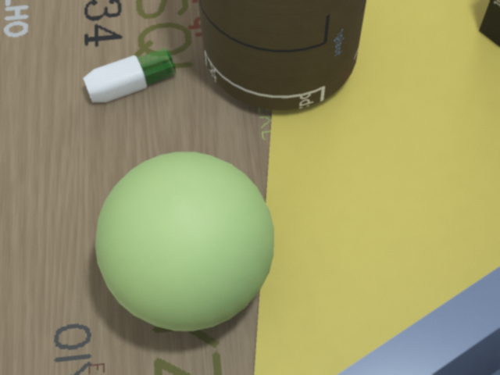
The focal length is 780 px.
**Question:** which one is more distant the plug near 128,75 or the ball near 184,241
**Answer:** The plug.

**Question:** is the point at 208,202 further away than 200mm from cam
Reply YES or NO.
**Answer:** YES.

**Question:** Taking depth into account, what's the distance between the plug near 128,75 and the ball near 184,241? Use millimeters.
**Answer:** 122mm.

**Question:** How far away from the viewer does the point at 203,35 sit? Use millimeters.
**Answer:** 345mm.

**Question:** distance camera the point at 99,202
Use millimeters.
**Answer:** 339mm.

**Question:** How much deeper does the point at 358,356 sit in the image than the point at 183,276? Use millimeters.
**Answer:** 42mm.

